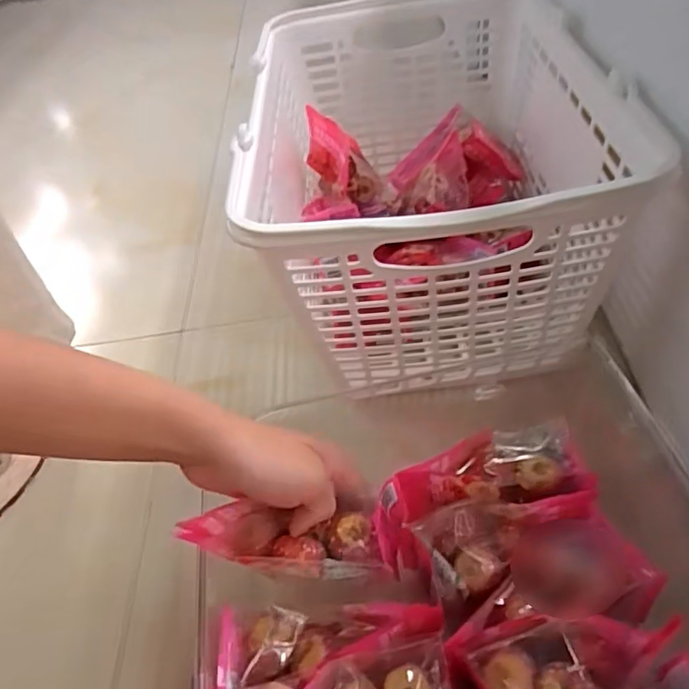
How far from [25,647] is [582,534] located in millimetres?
433

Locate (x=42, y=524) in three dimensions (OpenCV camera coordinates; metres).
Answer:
(-0.267, 0.159, 0.533)

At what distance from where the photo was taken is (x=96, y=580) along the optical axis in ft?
1.673

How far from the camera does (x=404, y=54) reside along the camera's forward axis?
0.665 metres

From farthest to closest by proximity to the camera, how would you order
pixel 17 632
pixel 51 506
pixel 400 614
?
pixel 51 506, pixel 17 632, pixel 400 614

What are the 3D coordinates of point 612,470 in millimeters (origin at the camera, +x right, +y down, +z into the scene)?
(227, 106, 486)

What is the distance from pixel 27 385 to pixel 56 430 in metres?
0.029

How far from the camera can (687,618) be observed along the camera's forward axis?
337mm

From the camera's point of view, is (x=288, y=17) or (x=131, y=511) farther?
(x=288, y=17)

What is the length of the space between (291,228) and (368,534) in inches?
7.60

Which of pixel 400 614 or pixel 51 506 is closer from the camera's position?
pixel 400 614

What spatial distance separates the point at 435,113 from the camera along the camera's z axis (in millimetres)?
706

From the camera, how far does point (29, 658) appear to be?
473 mm

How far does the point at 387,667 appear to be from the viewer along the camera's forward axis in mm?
351

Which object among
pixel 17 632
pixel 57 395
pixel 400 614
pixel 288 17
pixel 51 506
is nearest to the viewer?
pixel 57 395

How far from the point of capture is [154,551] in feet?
1.699

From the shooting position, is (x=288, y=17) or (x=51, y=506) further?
(x=288, y=17)

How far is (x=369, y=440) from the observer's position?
57.9 cm

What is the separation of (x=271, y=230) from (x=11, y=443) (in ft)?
0.607

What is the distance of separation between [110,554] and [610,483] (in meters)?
0.433

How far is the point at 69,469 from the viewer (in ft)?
1.812

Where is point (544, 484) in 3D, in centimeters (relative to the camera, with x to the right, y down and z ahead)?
(14.2, 9.9, 40.9)
